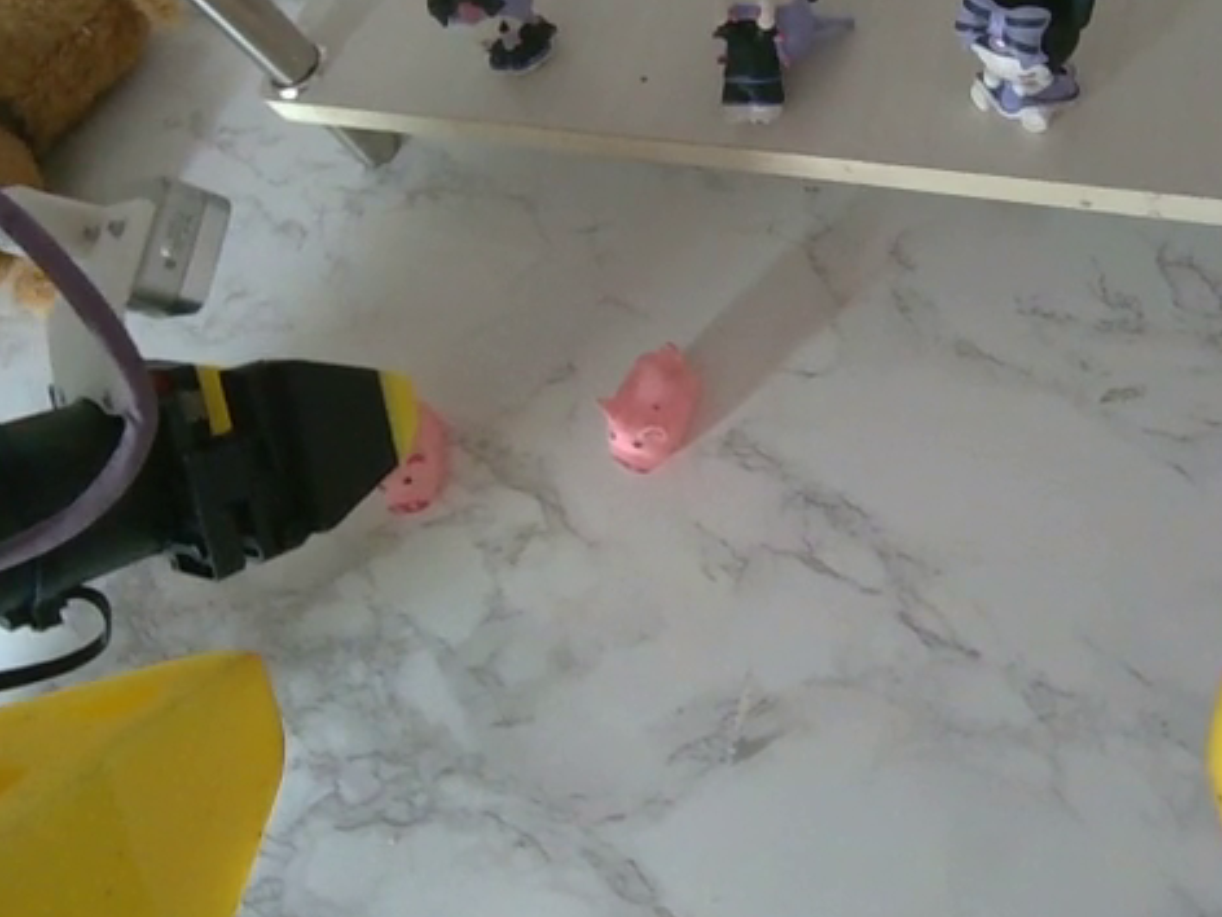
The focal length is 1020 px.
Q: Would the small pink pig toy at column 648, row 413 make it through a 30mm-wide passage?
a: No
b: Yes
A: a
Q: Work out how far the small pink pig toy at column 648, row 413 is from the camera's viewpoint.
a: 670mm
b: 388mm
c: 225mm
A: b
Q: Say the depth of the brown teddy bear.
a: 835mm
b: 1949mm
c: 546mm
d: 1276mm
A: c
